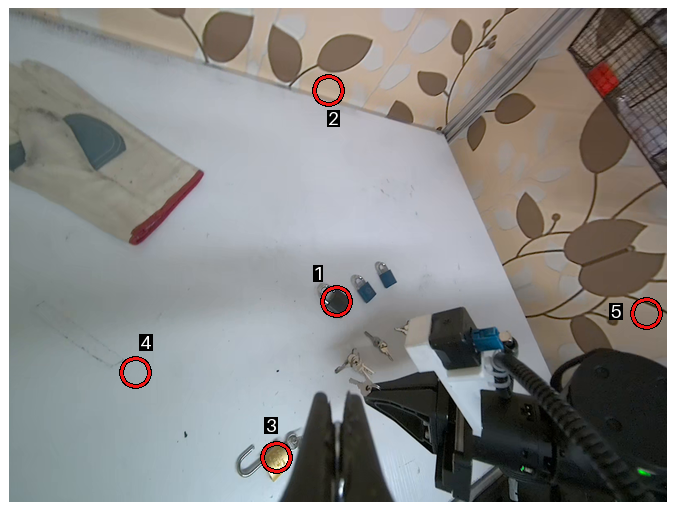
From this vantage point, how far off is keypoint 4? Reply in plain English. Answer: The camera is 0.277 meters from keypoint 4.
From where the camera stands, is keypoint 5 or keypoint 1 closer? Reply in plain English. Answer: Closer: keypoint 1
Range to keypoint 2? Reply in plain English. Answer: That's 0.627 meters.
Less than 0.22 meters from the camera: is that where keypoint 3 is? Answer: no
